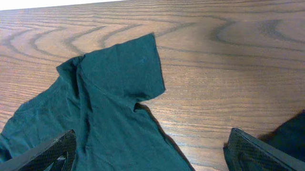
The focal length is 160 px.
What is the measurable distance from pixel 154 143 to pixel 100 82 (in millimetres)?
170

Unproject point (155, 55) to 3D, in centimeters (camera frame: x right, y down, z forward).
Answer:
(0.9, -6.0, 31.8)

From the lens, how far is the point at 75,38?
0.370 m

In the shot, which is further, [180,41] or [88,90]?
[88,90]

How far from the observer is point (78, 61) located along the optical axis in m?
0.357

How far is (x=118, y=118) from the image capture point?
316 millimetres

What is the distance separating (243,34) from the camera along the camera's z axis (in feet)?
0.938

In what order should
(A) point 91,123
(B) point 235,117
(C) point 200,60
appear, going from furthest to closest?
(A) point 91,123 → (C) point 200,60 → (B) point 235,117

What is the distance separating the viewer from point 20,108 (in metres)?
0.376

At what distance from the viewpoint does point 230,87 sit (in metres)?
0.278

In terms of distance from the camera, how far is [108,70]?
1.110 ft

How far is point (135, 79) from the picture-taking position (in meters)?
0.322

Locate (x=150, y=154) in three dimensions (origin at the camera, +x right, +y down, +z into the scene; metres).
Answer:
(-0.002, 0.133, 0.291)

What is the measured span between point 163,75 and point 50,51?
292 millimetres

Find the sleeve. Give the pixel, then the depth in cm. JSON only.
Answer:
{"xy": [128, 66], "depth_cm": 32.9}

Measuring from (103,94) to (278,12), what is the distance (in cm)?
37.0

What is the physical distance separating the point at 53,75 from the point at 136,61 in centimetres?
21.0

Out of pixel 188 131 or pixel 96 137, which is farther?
pixel 96 137
